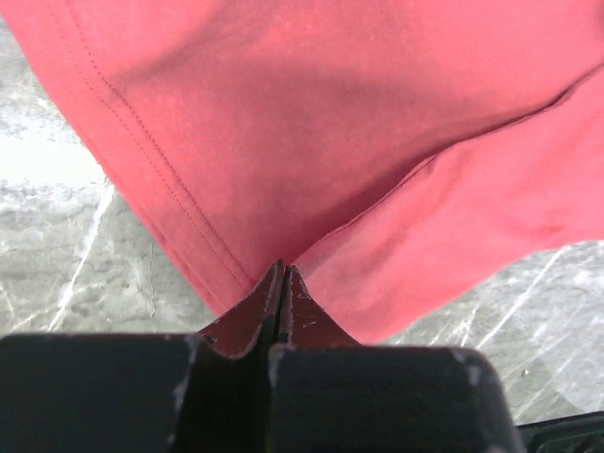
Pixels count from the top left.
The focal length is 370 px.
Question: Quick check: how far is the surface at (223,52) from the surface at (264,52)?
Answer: It's about 1.7 cm.

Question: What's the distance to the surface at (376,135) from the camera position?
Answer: Somewhere near 18.3 cm.

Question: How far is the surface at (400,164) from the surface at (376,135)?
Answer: Just about 2.2 cm.

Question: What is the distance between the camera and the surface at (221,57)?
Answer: The surface at (221,57) sits about 14.7 cm away.

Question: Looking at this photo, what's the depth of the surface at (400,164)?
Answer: Maybe 19.3 cm.

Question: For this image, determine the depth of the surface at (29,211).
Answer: Its depth is about 15.2 cm.

